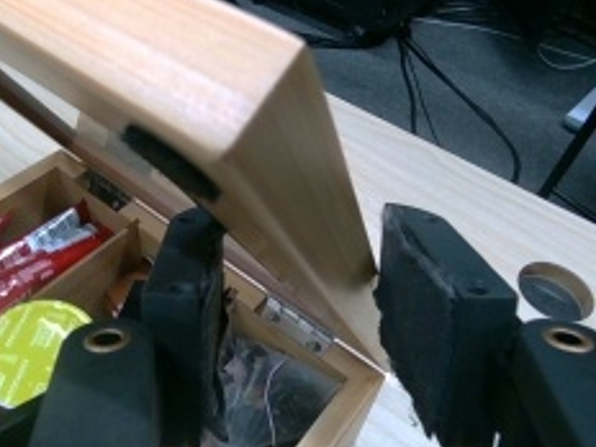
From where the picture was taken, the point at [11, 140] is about 17 in away.
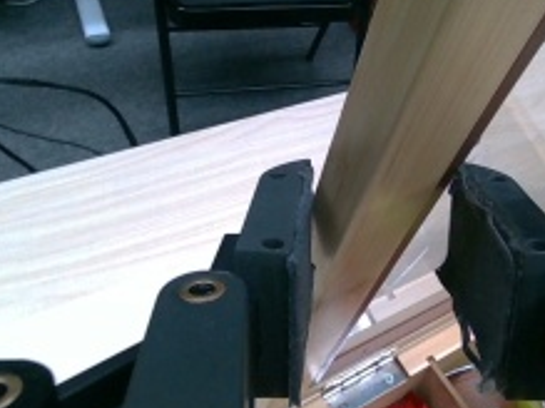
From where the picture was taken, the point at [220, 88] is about 60 in away.
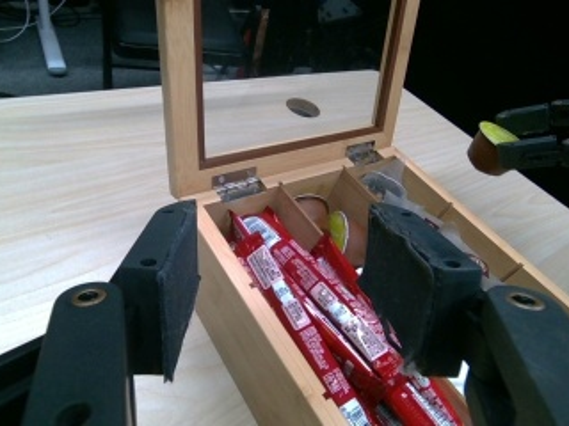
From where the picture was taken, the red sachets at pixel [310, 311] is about 9 in away.
